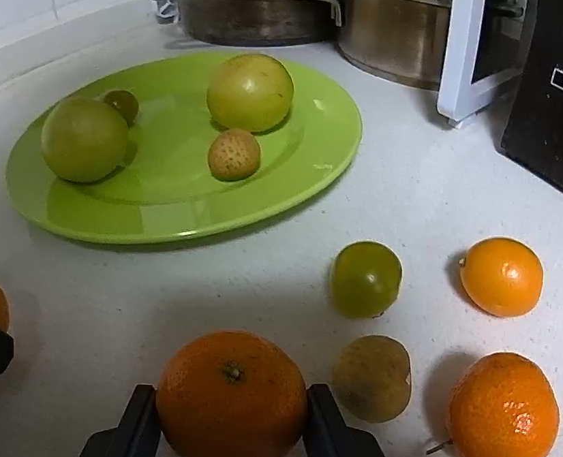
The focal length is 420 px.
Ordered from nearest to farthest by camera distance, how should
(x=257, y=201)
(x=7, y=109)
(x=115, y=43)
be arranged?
(x=257, y=201) < (x=7, y=109) < (x=115, y=43)

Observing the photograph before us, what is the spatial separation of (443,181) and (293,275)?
11.6 centimetres

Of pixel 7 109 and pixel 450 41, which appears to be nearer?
pixel 450 41

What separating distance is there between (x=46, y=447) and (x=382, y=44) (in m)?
0.355

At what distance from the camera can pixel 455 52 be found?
9.16 inches

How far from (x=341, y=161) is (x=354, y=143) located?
0.065 ft

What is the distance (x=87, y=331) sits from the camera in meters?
0.156

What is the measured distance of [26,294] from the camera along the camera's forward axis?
170mm

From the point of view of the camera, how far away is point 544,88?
0.719ft

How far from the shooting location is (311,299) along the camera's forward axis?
17.1cm

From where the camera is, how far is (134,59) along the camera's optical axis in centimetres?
39.3

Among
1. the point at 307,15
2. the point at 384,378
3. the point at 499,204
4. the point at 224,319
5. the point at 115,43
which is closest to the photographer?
the point at 384,378

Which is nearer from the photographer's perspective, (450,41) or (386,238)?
(386,238)

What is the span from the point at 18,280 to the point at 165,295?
80 millimetres

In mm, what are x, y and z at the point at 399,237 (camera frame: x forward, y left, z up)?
(200, -57, -3)

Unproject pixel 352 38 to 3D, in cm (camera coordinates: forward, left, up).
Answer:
(34.6, -6.6, 17.0)

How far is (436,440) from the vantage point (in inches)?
4.97

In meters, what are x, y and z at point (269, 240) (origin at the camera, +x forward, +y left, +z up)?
(0.196, 0.005, -0.006)

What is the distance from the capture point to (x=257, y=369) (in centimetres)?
10.2

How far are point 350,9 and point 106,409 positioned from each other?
1.134 feet

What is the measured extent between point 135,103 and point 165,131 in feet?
0.101

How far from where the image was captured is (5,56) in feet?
1.243

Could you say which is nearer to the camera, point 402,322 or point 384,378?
point 384,378
